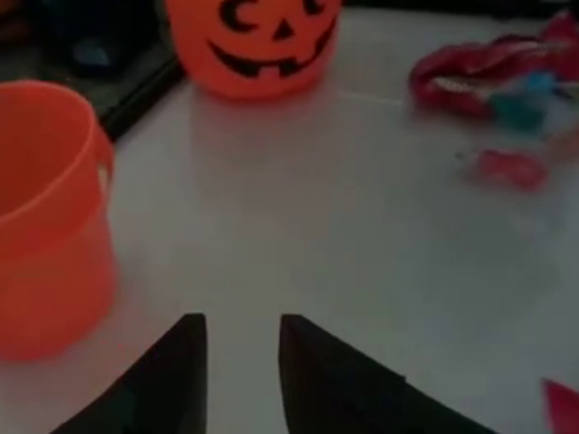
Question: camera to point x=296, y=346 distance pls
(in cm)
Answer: Approximately 9.2cm

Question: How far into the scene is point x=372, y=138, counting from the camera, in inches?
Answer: Approximately 17.9in

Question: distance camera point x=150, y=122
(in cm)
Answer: Approximately 48.9cm

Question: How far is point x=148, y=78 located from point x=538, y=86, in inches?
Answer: Approximately 13.5in

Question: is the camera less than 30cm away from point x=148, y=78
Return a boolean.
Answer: False

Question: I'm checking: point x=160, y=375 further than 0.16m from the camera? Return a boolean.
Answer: False

